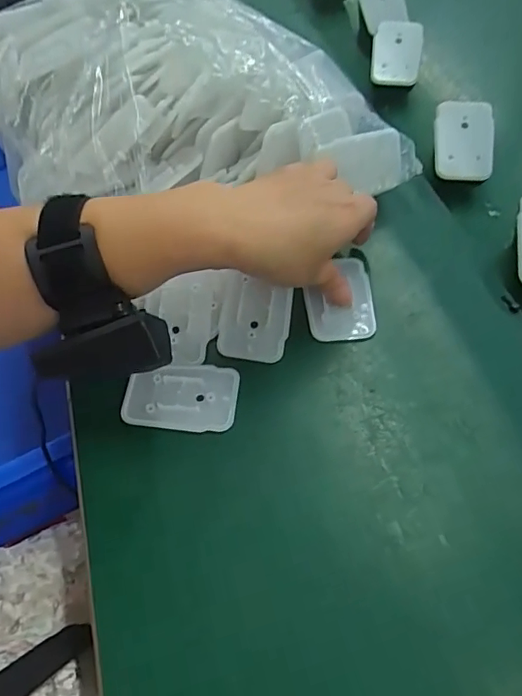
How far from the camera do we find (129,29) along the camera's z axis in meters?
0.39

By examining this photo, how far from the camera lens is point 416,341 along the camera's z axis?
0.34m

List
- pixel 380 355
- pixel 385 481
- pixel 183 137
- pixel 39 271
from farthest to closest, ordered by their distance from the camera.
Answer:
pixel 183 137 > pixel 380 355 > pixel 385 481 > pixel 39 271

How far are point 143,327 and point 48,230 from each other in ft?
0.25

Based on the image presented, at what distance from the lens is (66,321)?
28.4 cm

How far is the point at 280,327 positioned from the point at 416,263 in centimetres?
11.3

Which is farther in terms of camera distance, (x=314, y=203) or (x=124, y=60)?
(x=124, y=60)

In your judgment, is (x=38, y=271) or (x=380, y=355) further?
(x=380, y=355)

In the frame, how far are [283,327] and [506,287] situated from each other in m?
0.15

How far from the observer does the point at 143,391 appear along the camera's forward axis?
1.086 ft

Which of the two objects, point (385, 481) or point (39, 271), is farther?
point (385, 481)

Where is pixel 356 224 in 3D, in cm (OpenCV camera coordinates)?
(5.5, -7.1, 30.8)

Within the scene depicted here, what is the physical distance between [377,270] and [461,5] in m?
1.27

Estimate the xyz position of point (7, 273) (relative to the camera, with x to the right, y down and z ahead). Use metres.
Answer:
(-0.127, -0.037, 0.266)

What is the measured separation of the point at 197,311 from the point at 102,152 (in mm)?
126

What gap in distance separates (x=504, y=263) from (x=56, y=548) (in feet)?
1.29

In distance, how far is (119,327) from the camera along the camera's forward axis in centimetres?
27.8

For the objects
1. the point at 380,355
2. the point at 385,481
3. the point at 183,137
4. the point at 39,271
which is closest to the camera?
the point at 39,271

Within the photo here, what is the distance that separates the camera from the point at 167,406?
0.32m

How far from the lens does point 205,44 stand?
344 mm

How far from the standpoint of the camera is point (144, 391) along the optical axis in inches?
13.02

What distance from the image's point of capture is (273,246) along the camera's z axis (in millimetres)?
278

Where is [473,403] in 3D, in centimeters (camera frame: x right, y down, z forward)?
(12.3, 3.3, 31.0)
